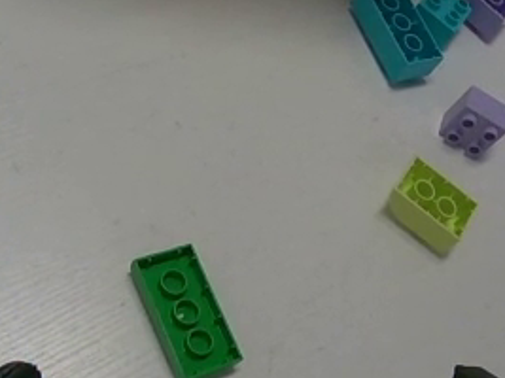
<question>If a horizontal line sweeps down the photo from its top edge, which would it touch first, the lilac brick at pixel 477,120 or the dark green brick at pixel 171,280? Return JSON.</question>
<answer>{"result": "the lilac brick"}</answer>
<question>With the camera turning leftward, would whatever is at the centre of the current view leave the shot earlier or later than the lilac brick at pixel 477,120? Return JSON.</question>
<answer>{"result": "later"}</answer>
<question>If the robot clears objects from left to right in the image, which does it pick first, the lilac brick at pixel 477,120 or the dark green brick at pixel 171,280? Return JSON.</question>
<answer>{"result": "the dark green brick"}</answer>
